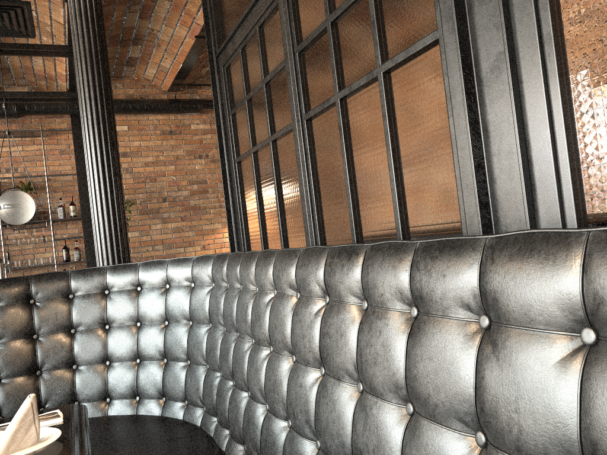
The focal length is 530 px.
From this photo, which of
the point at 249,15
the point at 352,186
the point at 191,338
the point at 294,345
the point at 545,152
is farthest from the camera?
the point at 249,15

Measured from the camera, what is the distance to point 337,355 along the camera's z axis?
3.88 feet

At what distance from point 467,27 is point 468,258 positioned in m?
0.82

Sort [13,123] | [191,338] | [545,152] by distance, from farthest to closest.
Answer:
[13,123] > [191,338] > [545,152]

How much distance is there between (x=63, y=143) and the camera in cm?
717

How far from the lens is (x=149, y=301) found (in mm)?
2549

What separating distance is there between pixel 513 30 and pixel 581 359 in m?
0.87

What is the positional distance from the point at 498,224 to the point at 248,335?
2.98 feet

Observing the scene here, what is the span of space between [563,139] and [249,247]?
2.36 metres

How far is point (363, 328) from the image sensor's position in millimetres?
1100

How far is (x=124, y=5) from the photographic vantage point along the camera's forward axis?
5.12 m

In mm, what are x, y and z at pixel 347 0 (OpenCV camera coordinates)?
(159, -827, 1913)

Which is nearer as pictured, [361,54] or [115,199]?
[361,54]

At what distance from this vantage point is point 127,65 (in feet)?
22.2

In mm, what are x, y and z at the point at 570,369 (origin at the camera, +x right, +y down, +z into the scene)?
(328, 175, 646)

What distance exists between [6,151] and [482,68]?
23.2 feet

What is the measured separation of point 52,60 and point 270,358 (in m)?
5.73

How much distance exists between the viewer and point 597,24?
1071 millimetres

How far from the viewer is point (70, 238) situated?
713 cm

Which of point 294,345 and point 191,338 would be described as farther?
point 191,338

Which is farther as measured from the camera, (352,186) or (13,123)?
(13,123)

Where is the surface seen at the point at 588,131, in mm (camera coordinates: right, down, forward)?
(603, -203, 1112)

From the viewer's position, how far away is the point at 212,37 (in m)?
3.42
